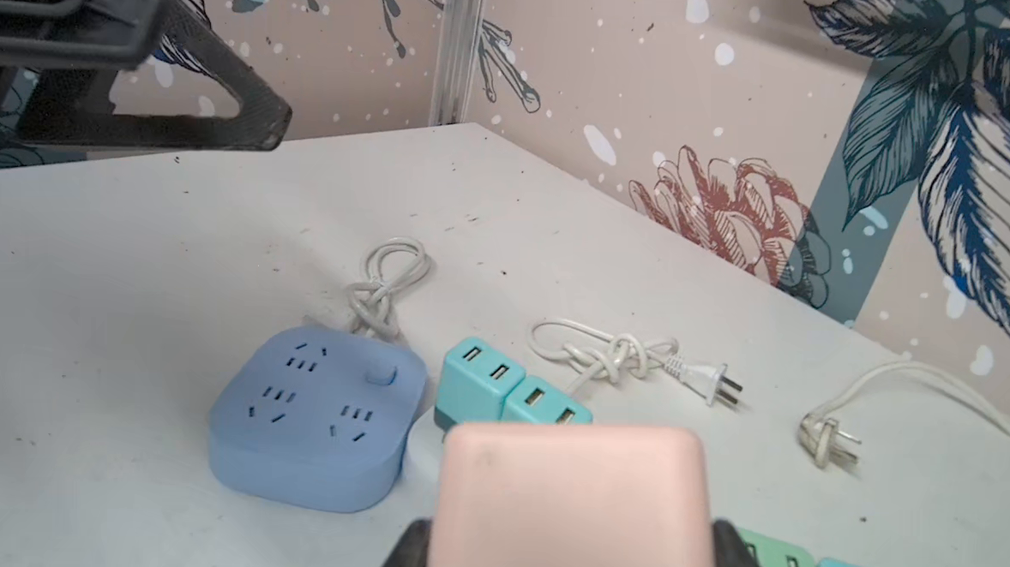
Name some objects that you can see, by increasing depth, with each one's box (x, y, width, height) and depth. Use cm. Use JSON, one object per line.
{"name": "teal power strip", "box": [435, 337, 158, 94], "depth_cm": 29.1}
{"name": "blue power strip", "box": [209, 326, 219, 186], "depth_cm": 30.3}

